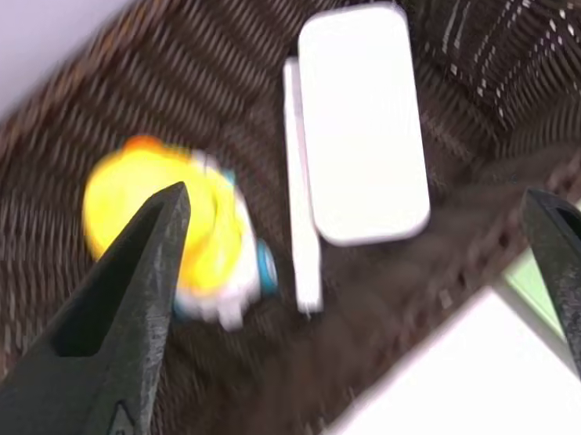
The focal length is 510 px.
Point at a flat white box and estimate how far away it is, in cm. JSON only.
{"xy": [364, 124], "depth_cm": 26.8}
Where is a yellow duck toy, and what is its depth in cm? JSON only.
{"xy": [211, 229], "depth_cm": 22.0}
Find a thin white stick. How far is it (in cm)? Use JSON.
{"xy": [300, 194], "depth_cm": 28.9}
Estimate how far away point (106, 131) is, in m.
0.26
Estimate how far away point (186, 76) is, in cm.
27.2
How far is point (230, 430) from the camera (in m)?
0.24
